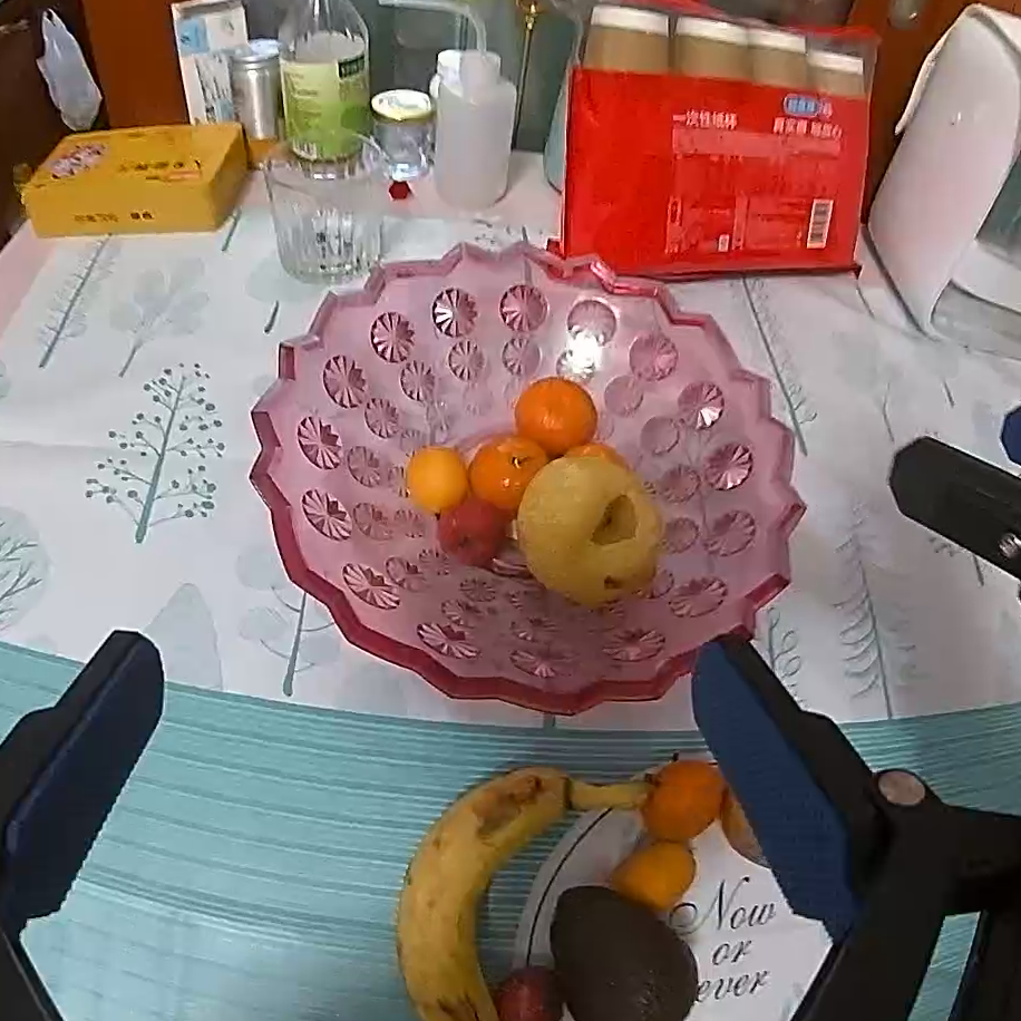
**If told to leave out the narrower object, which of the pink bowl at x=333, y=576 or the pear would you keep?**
the pink bowl

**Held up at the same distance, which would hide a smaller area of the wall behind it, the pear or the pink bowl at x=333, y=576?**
the pear

